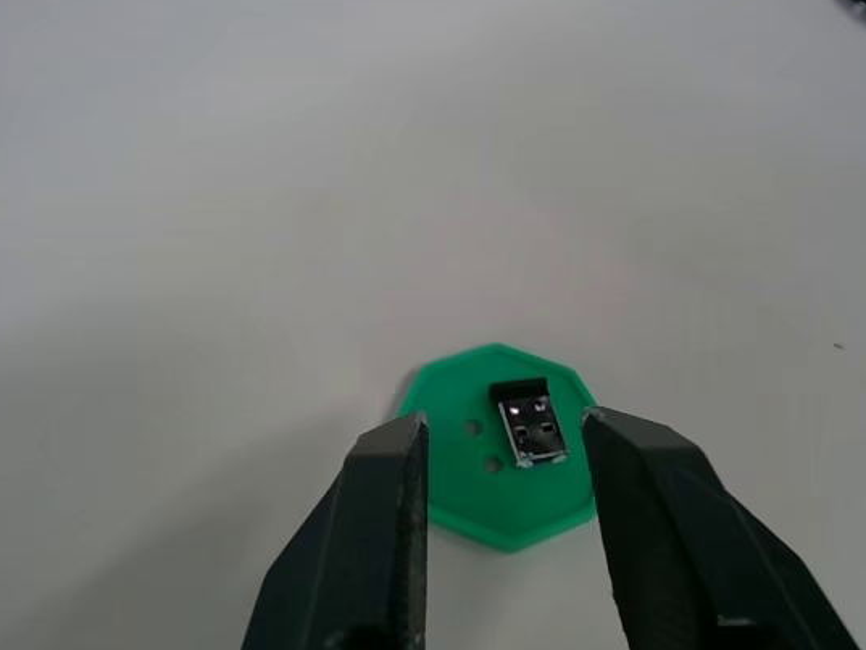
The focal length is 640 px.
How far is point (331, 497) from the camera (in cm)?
7.3
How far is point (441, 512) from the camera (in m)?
0.13
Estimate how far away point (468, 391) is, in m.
0.15
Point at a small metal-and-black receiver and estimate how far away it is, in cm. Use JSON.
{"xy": [526, 423], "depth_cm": 14.0}
